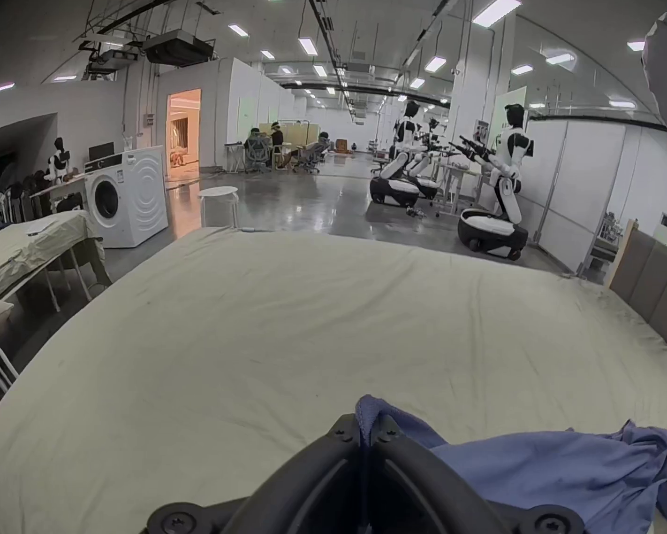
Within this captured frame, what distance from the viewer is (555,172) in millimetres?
2497

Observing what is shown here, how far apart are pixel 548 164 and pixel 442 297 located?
3597mm

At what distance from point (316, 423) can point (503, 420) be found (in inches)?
11.09

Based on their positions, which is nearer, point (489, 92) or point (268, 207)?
point (268, 207)

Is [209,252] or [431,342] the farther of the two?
[209,252]

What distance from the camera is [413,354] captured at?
0.435 metres

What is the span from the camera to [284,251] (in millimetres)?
817

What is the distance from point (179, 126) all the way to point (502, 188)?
25.842 ft

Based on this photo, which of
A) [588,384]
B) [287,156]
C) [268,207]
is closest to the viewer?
[588,384]

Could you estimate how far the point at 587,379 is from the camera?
1.161 ft

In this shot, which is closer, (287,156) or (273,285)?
(273,285)

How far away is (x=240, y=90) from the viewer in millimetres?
6039

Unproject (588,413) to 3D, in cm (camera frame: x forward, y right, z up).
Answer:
(27.8, 46.5, -25.5)

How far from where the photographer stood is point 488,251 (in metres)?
2.339

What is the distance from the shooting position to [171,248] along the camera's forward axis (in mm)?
828

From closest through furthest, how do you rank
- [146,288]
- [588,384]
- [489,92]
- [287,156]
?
[588,384] < [146,288] < [489,92] < [287,156]

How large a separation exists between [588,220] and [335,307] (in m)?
3.058

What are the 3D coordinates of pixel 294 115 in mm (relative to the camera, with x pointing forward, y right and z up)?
(7214, -1259, 4521)

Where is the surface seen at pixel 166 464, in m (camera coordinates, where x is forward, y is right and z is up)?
(0.225, -0.217, -0.229)

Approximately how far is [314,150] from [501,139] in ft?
16.615

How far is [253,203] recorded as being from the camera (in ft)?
12.074

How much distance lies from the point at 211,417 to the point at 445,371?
375 mm

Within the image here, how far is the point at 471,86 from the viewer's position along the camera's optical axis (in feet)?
14.863
